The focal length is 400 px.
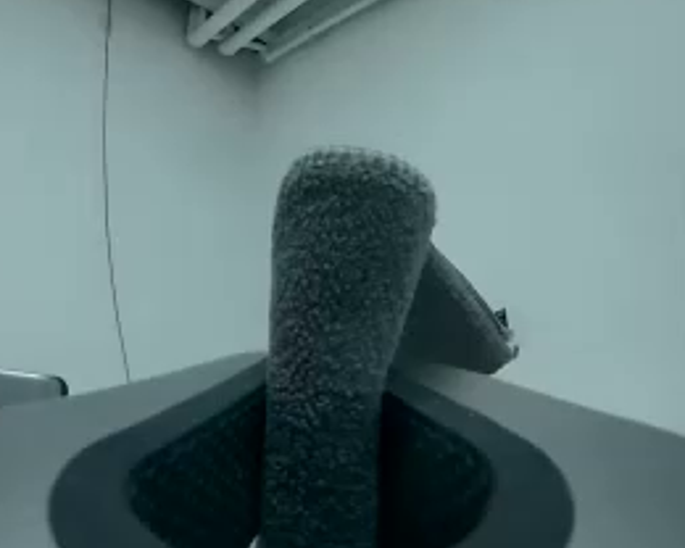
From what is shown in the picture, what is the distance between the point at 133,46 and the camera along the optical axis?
60.44 inches

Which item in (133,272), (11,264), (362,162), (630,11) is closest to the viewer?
(362,162)

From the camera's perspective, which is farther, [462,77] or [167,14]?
[167,14]

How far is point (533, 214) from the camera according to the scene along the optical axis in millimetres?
1269

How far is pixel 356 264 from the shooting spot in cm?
9.1

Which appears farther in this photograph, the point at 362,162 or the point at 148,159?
the point at 148,159

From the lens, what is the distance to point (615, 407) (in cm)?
112.8

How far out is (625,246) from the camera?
1.10 meters

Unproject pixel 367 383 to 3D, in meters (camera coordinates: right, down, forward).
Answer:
(0.006, 0.026, 0.096)

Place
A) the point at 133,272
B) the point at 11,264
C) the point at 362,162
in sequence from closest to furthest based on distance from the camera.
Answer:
the point at 362,162, the point at 11,264, the point at 133,272

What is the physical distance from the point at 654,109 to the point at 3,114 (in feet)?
7.54

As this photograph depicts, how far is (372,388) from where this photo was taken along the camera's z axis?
97 mm

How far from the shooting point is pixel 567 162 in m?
1.19

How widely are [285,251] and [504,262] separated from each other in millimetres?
1367

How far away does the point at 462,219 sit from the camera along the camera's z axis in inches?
56.24

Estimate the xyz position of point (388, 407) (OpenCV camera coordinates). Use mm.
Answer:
(11, 34, 102)

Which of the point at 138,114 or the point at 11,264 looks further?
the point at 138,114

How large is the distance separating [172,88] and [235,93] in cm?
40.9

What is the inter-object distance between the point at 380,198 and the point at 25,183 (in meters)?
1.68

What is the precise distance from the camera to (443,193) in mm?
1469

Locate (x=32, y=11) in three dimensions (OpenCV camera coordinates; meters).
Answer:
(-1.332, -1.027, 1.151)

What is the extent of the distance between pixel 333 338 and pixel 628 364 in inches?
53.65

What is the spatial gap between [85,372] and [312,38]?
192.7cm
